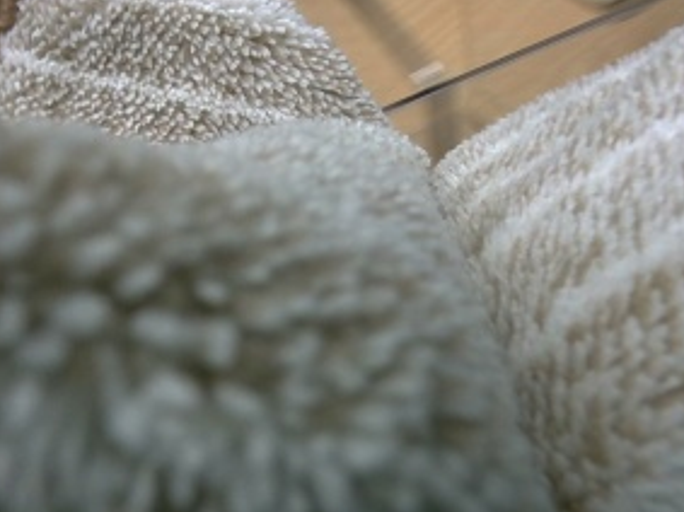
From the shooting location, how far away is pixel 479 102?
0.981 feet

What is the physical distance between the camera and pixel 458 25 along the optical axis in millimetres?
358

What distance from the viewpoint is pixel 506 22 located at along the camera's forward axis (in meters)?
0.345

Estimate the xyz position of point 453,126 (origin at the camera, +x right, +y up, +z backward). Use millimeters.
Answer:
(63, 72, -291)

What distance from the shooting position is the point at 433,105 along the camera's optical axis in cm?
30.9

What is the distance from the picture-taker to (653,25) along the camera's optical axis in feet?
1.006

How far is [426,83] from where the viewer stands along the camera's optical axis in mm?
324

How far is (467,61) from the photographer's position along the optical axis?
12.92 inches

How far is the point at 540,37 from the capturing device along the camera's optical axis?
32.5 centimetres

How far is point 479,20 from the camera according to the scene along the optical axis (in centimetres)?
35.5
